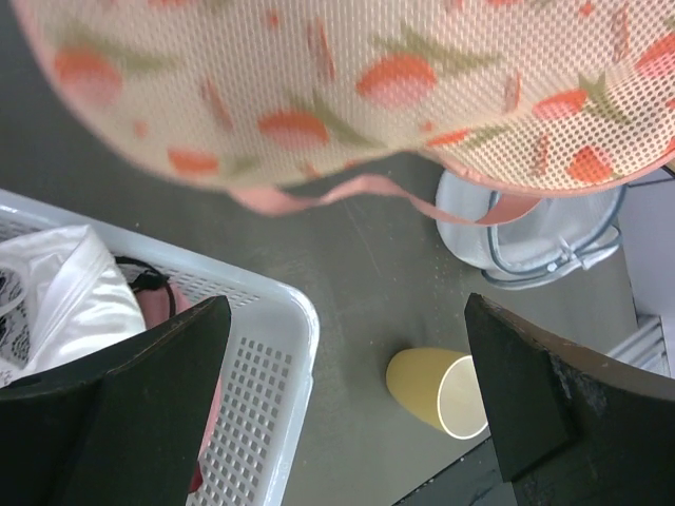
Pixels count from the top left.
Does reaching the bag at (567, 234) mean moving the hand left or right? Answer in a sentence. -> Compared with the jaws, the bag at (567, 234) is off to the right.
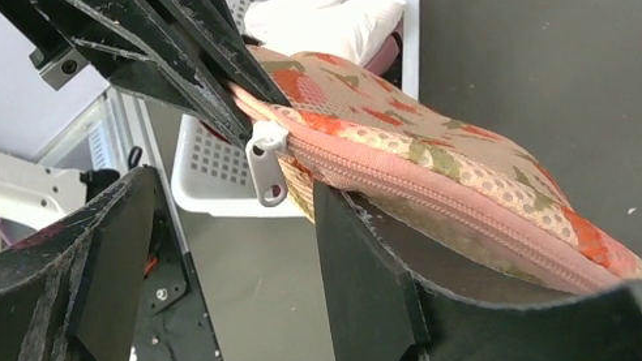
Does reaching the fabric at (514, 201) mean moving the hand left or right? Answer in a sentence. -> Compared with the jaws, the fabric at (514, 201) is off to the right.
